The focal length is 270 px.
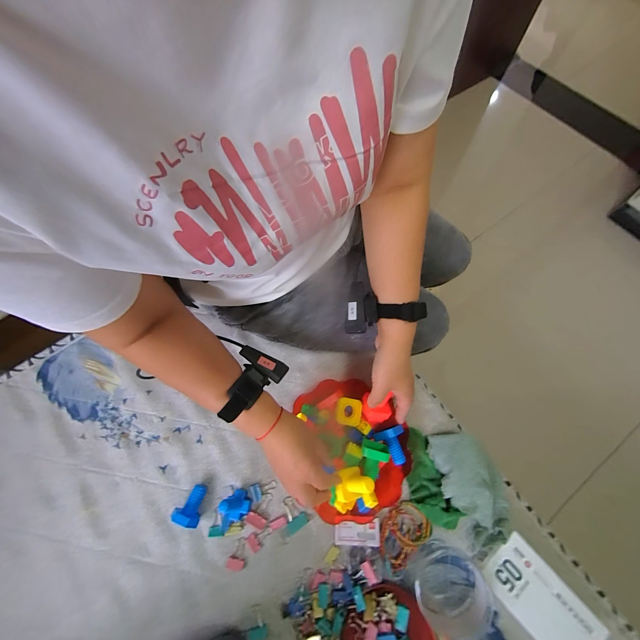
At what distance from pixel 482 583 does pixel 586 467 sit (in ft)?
3.609

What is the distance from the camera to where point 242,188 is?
0.192m

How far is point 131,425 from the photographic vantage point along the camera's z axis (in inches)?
19.62

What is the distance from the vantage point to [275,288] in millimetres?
384

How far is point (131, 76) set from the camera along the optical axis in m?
0.128

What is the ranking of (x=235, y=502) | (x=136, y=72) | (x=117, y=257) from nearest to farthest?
(x=136, y=72) < (x=117, y=257) < (x=235, y=502)

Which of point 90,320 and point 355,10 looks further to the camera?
point 90,320

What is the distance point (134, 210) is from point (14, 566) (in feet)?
2.325

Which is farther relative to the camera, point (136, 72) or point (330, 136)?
point (330, 136)

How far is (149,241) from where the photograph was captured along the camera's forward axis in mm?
176

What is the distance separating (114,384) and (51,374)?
0.392 feet

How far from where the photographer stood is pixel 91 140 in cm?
12.8

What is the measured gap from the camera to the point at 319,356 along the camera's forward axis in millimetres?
523

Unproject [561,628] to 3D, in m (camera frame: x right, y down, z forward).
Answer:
(0.328, 0.419, 0.369)

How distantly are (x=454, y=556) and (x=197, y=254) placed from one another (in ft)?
1.815

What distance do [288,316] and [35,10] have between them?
1.102 feet

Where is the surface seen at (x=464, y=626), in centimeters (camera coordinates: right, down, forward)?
(20.4, 43.3, 38.4)

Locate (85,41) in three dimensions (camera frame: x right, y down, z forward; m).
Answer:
(-0.098, -0.117, 0.114)

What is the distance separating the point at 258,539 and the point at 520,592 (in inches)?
15.20

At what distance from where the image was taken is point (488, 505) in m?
0.411

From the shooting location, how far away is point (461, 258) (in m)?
0.563

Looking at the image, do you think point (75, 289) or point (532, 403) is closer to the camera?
point (75, 289)

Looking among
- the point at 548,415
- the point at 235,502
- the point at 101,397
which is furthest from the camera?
the point at 548,415
